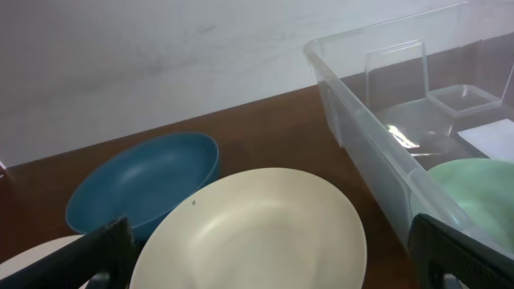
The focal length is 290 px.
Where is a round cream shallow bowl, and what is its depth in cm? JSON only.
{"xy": [265, 231], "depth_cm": 31.3}
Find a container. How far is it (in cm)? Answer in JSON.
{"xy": [432, 74], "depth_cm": 46.1}
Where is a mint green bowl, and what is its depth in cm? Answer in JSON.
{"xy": [503, 192], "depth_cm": 25.2}
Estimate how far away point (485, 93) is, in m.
0.43
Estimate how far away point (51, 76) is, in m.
0.54
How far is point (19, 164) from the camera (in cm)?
61.3
